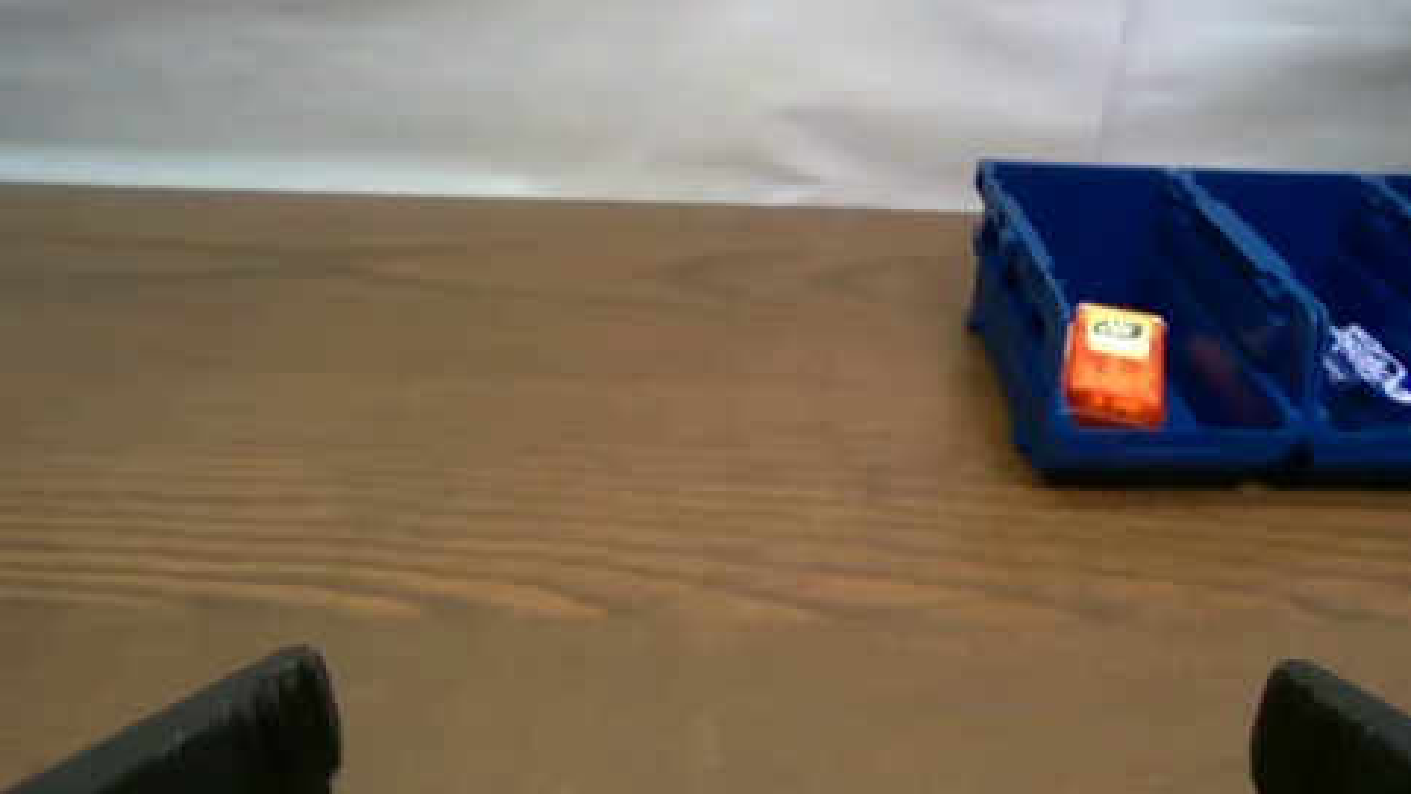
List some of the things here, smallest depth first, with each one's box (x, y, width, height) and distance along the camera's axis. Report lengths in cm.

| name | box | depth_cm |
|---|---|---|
| orange box | [1061, 303, 106, 126] | 38.4 |
| blue plastic bin | [967, 162, 350, 311] | 48.7 |

